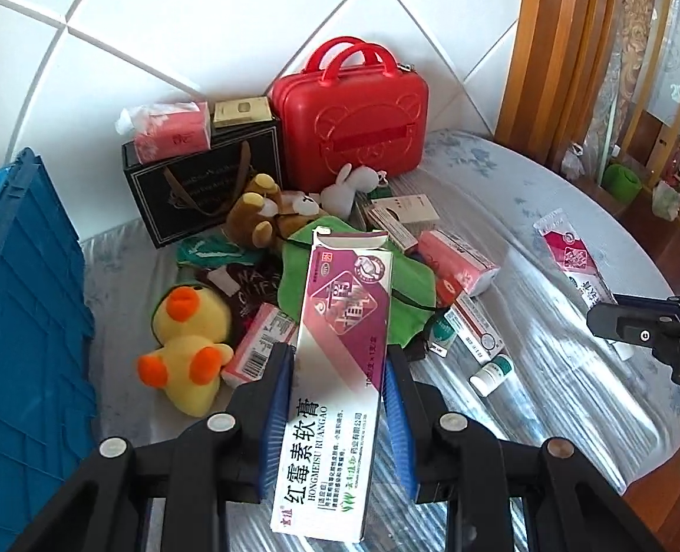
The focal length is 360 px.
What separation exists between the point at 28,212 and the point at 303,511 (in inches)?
16.84

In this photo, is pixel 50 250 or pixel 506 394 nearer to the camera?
pixel 50 250

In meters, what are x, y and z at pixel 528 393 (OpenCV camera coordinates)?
(0.270, 0.172, 0.452)

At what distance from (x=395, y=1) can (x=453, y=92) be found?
0.38m

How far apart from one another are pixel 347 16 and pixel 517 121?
0.77m

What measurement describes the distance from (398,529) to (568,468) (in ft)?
1.19

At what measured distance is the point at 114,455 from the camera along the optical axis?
0.203 ft

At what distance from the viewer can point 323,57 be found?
2.022ft

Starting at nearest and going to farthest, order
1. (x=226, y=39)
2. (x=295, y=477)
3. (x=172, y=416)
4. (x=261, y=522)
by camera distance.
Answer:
1. (x=295, y=477)
2. (x=261, y=522)
3. (x=172, y=416)
4. (x=226, y=39)

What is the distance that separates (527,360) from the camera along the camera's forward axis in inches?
19.27

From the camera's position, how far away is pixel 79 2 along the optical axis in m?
0.35

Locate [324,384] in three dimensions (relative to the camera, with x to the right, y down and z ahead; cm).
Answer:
(-0.5, 3.5, 11.2)

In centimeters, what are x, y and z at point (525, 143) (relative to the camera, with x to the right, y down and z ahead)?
(72.4, -50.3, 120.5)

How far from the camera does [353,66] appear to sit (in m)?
0.67

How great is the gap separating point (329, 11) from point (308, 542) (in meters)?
0.90

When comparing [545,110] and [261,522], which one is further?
[545,110]

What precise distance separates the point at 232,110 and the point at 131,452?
2.156 ft

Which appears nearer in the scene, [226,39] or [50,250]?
[50,250]

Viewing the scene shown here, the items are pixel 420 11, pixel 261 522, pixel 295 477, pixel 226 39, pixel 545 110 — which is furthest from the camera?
pixel 545 110

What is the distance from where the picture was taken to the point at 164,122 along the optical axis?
1.574 ft

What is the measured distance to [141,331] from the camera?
0.47 meters

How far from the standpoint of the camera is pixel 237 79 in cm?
63.0

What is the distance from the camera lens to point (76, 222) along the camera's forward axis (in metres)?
0.61
